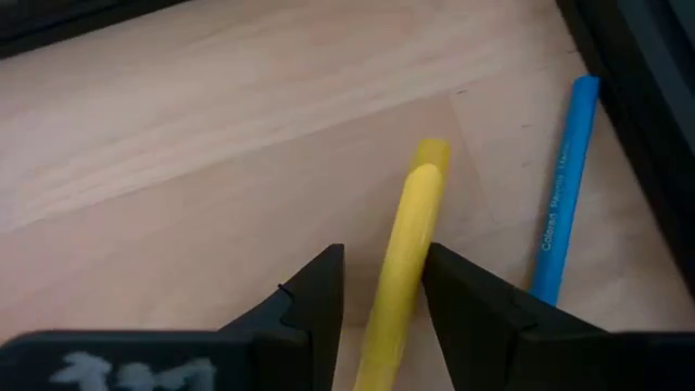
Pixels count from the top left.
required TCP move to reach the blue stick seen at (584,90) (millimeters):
62 to the right / 49 up / 16 forward
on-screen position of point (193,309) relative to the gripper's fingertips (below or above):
below
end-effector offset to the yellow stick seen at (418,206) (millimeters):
8 to the right / 20 up / 10 back
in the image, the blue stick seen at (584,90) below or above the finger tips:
above
